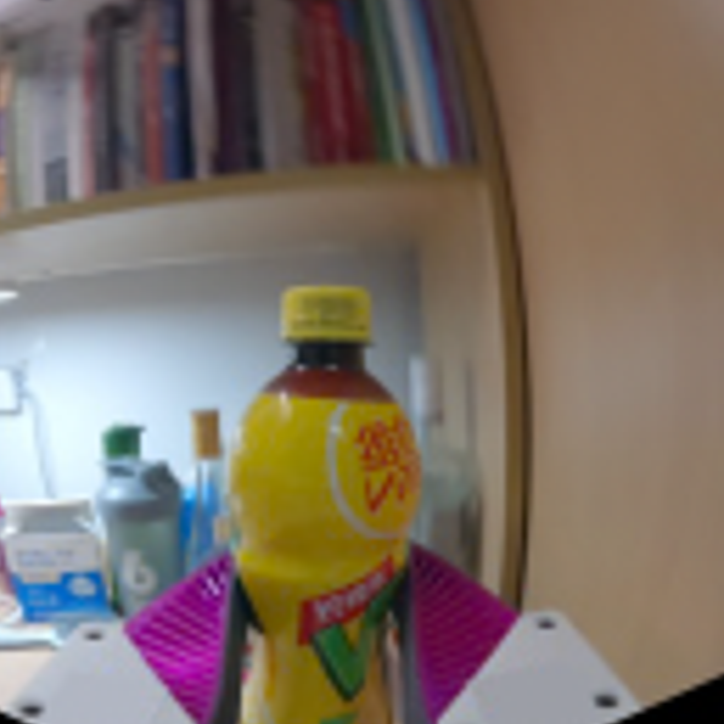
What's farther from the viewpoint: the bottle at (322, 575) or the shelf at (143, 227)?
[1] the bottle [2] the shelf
2
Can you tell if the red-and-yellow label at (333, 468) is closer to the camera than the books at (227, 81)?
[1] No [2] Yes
2
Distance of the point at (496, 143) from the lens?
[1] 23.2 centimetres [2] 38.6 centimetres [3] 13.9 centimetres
2
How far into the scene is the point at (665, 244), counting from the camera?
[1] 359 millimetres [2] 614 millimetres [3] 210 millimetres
3
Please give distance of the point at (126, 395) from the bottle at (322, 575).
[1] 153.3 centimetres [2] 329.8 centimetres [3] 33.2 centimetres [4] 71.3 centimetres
4
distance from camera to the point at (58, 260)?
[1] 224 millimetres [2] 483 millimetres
2
